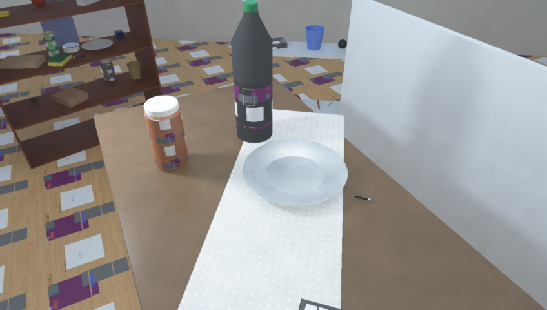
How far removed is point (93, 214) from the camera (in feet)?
5.982

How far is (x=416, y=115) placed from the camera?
1.084 m

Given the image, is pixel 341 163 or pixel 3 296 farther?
pixel 3 296

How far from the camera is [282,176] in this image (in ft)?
2.611

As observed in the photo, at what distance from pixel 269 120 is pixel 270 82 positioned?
0.096 metres

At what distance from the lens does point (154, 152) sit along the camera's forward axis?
0.793 m

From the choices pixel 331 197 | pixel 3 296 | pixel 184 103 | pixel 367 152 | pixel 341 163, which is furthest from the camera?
pixel 3 296

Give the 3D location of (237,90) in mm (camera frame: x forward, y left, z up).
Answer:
(832, 79, 143)

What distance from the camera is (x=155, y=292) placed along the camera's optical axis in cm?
58.3

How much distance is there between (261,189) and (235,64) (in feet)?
0.884

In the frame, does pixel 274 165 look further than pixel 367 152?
No

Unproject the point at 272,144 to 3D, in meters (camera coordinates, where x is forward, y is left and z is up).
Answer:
(0.867, 0.002, 0.023)

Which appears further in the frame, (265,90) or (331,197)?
(265,90)

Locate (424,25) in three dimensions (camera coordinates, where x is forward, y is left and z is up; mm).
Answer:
(972, -390, 333)

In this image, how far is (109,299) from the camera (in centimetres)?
146.2

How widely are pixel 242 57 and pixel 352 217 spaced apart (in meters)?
0.388

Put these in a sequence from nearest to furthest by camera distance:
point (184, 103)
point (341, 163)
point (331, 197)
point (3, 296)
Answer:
point (331, 197)
point (341, 163)
point (184, 103)
point (3, 296)

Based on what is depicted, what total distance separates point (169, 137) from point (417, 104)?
27.46 inches

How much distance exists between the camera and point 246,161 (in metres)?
0.814

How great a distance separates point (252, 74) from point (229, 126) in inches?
8.07

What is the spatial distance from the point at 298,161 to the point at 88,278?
1.178 m

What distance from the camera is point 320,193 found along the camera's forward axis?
0.744m

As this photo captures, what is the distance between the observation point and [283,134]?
3.051ft
